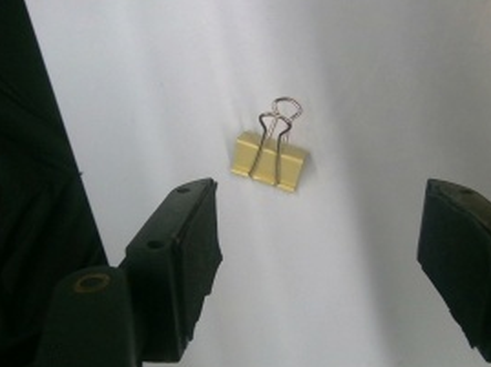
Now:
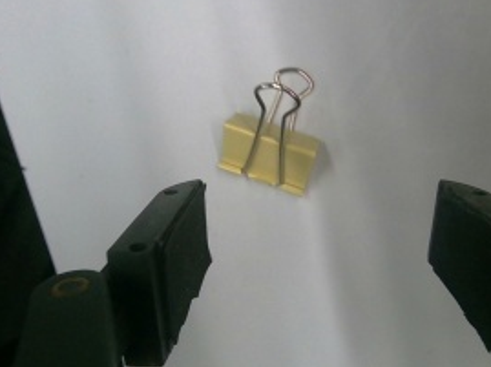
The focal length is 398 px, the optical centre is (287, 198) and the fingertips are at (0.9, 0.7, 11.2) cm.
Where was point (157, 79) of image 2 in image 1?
[184, 105]
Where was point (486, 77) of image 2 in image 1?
[429, 105]
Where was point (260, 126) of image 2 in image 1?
[263, 141]
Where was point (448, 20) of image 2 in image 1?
[399, 63]
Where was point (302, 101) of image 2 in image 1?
[292, 123]
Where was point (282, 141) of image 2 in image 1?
[278, 152]
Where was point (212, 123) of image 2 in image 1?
[226, 138]
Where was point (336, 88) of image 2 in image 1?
[318, 112]
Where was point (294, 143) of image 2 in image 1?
[287, 153]
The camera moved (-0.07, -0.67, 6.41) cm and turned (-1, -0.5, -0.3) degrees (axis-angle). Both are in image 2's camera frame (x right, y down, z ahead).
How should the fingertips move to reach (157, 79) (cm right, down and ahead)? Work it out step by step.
Same point in image 1: (184, 105)
Lens distortion: small
Corrected for the turn = (184, 105) rotated by (1, 0.5, 0.3) degrees = (188, 97)
Parallax in x = 188 - 157 = 31 px
Pixels from centre = 188 - 287 = -99 px
Depth = (focal length * move right - pixels from centre * move ahead) / parallax = (398 * (-0.07) - (-99) * 6.41) / 31 = (-27.86 - (-634.59)) / 31 = 606.73 / 31 = 19.6 cm
Right of the camera = (x - centre x) * depth / focal length = (157 - 287) * 19.6 / 398 = -6.4 cm
Down from the camera = (y - centre y) * depth / focal length = (79 - 198) * 19.6 / 398 = -5.9 cm
From the fingertips = (right, down, depth) - fingertips = (-6.4, -5.9, 19.6) - (0.9, 0.7, 11.2) = (-7.3, -6.6, 8.4) cm
Between the fingers? no
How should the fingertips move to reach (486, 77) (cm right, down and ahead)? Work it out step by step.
Same point in image 1: (429, 105)
Lens distortion: small
Corrected for the turn = (429, 105) rotated by (1, 0.5, 0.3) degrees = (434, 98)
Parallax in x = 434 - 486 = -52 px
Pixels from centre = 434 - 287 = 147 px
Depth = (focal length * move right - pixels from centre * move ahead) / parallax = (398 * (-0.07) - 147 * 6.41) / (-52) = (-27.86 - 942.27) / (-52) = -970.13 / (-52) = 18.7 cm
Right of the camera = (x - centre x) * depth / focal length = (486 - 287) * 18.7 / 398 = 9.3 cm
Down from the camera = (y - centre y) * depth / focal length = (77 - 198) * 18.7 / 398 = -5.7 cm
From the fingertips = (right, down, depth) - fingertips = (9.3, -5.7, 18.7) - (0.9, 0.7, 11.2) = (8.4, -6.4, 7.5) cm
Between the fingers? no
